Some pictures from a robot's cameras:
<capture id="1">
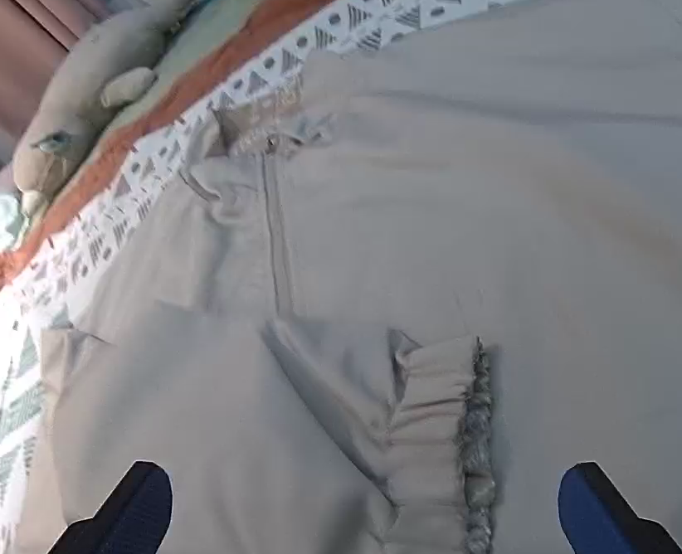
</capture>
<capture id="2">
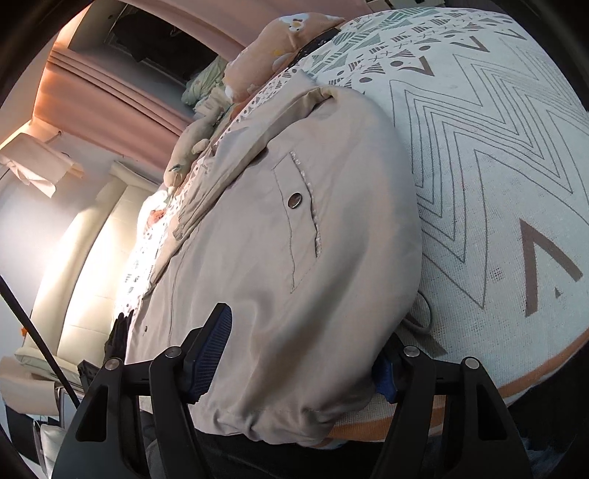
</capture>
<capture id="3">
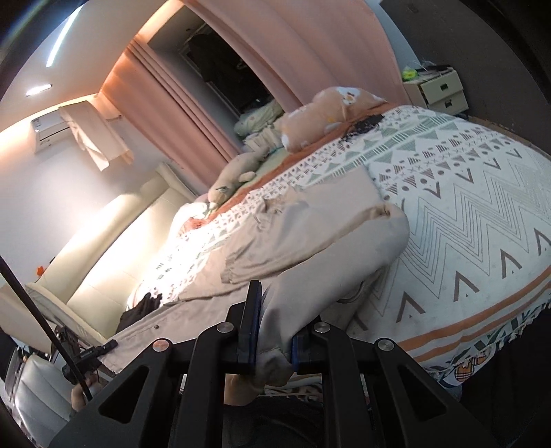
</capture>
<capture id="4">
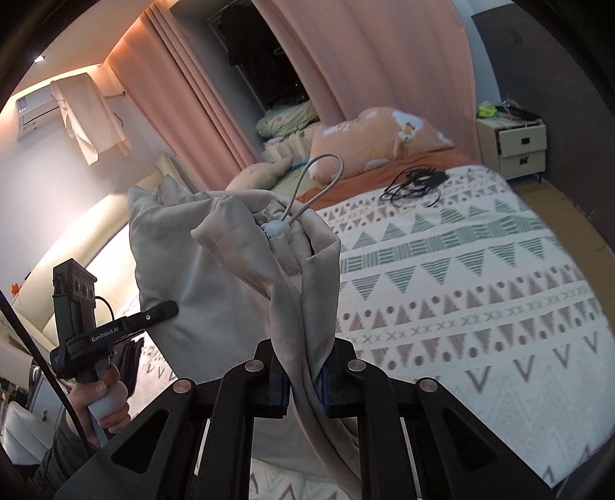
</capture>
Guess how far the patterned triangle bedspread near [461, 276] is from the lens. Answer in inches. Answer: approximately 13.7 in
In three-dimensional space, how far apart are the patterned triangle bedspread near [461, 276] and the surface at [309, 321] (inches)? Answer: approximately 14.4 in
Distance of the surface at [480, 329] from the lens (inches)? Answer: approximately 10.5 in
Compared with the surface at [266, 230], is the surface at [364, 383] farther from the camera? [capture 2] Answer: no
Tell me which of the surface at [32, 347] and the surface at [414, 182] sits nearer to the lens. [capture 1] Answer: the surface at [414, 182]
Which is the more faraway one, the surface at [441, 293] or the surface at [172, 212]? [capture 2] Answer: the surface at [172, 212]
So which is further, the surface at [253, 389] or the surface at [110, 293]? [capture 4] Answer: the surface at [110, 293]
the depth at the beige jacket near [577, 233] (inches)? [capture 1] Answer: approximately 8.6 in
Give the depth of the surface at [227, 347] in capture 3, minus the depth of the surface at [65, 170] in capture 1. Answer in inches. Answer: -35.5 in
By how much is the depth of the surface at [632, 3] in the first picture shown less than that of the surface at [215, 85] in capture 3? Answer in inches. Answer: 60.1 in
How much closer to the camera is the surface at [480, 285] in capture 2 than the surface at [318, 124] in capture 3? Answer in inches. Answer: 38.1 in
